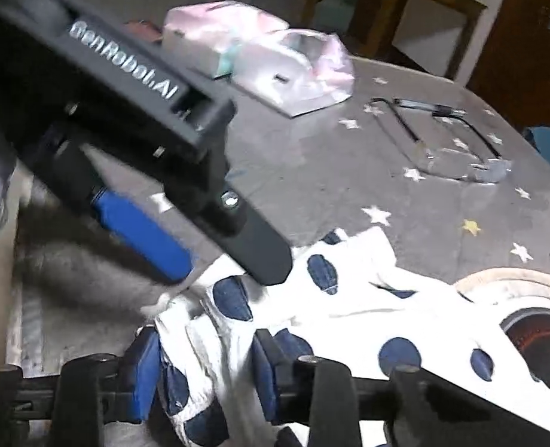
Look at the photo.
Comparing the spot at 86,286 with the spot at 516,220, the nearer to the camera is the spot at 86,286.
Looking through the camera, the spot at 359,27 is about 342.8 centimetres away.
The spot at 45,196 and the spot at 327,21 sit about 383.7 centimetres from each other.
From the viewpoint of this photo, the spot at 462,173 is 42.4 centimetres away.
Going straight from the spot at 73,27 to the spot at 462,173 covers 40.6 centimetres.
From the look of it, the spot at 327,21 is 360.9 centimetres from the camera.
Weighing the spot at 45,196 against the spot at 73,27 for camera distance, the nearer is the spot at 73,27.
The distance separating the spot at 86,286 and the spot at 359,27 is roughly 371.2 centimetres.
